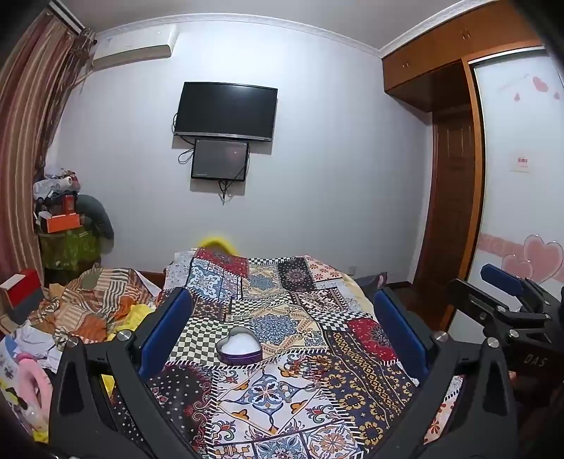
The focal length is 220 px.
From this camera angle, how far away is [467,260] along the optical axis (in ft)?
2.977

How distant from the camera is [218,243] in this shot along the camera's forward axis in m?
1.583

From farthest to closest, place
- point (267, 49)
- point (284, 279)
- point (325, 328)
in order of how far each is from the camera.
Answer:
point (267, 49), point (284, 279), point (325, 328)

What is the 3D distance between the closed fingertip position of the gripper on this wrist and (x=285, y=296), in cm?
60.0

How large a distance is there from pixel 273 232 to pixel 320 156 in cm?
71.0

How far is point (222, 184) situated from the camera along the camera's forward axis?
1.525 m

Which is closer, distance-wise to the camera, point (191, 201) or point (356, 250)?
point (191, 201)

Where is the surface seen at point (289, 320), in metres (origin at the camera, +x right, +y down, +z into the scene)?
(0.020, 0.250, 0.550)

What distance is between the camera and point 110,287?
79.4cm

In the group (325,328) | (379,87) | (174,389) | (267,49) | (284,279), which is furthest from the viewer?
(379,87)

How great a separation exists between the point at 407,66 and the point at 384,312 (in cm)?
213.4

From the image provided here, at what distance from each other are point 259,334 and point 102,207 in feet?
5.051

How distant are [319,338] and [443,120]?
7.865 feet

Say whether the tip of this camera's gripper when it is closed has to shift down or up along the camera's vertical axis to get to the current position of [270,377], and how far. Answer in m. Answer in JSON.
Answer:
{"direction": "down", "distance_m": 0.235}

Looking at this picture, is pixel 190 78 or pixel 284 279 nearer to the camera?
pixel 284 279

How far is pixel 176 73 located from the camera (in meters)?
1.247

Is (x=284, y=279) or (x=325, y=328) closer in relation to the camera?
(x=325, y=328)

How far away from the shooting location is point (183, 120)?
4.259 feet

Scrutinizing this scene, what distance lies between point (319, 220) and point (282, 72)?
127.6cm

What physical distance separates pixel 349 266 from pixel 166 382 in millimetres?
1829

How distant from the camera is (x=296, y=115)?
60.56 inches

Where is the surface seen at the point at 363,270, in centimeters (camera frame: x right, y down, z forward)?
(78.6, 42.0, 196.6)

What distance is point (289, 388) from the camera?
0.973ft

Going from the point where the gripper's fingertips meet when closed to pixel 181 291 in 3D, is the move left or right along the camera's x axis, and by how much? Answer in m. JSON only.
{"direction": "left", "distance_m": 0.051}

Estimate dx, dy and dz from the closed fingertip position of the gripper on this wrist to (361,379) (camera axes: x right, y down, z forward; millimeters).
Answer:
(140, 232, 163)

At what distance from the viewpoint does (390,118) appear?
171.9cm

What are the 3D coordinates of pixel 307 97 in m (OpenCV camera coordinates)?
(0.199, -1.049, 1.524)
